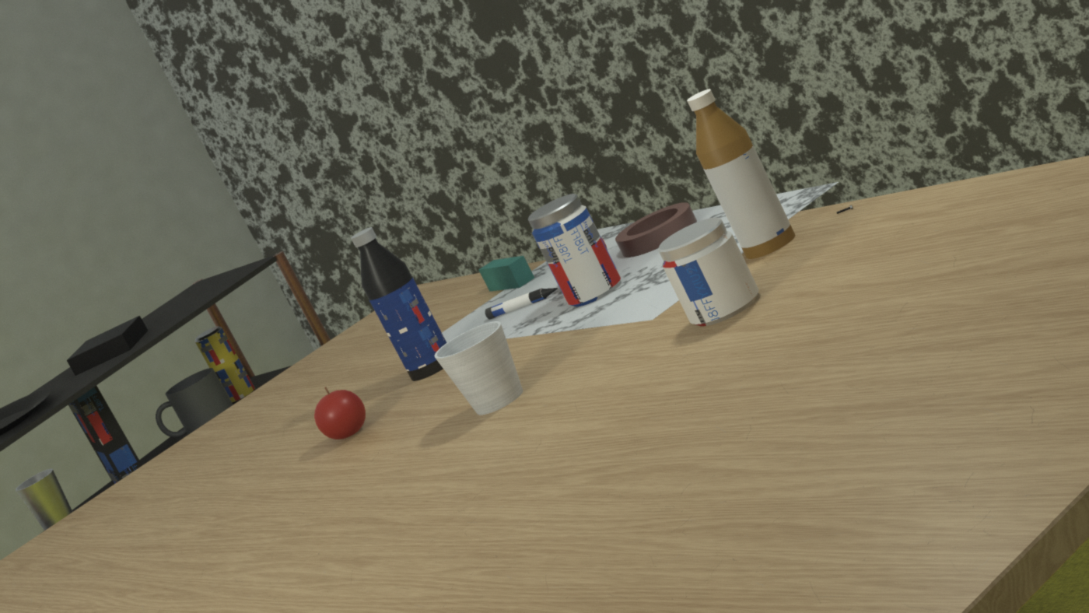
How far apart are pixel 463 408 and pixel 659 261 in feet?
1.206

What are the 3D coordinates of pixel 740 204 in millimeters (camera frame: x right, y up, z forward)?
(227, 119, 2309)

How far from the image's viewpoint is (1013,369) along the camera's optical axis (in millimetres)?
1628

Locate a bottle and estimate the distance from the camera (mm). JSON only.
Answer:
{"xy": [399, 306], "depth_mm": 2526}

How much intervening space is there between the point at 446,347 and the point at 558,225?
0.271 metres

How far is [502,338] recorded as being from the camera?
7.372 feet

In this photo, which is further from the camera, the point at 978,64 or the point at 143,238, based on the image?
the point at 143,238

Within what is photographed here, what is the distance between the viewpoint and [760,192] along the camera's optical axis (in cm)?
230.8

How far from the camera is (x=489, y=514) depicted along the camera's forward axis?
6.291 feet

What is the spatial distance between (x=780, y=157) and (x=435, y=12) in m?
1.098

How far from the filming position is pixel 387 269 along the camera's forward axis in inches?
99.24

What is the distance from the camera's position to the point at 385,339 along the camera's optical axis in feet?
9.459

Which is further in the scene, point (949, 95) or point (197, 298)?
point (949, 95)

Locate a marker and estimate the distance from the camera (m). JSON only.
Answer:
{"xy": [518, 302], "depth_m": 2.651}

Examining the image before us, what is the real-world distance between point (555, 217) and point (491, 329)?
9.64 inches

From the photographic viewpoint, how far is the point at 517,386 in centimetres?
225.9

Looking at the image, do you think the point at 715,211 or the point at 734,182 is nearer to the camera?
the point at 734,182

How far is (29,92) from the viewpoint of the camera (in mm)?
5909

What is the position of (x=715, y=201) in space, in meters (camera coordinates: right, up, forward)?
(0.459, 0.283, 5.343)
